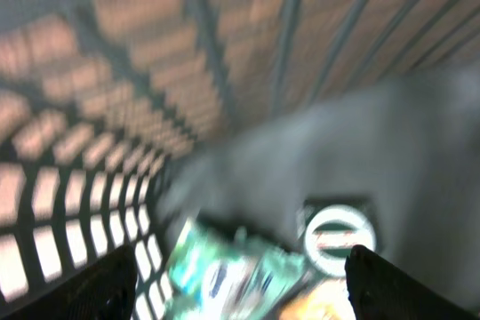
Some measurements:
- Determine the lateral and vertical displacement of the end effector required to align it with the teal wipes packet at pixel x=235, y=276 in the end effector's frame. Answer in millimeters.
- left 2 millimeters, down 114 millimeters
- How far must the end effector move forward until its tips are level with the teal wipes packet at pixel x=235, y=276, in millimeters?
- 97 millimeters
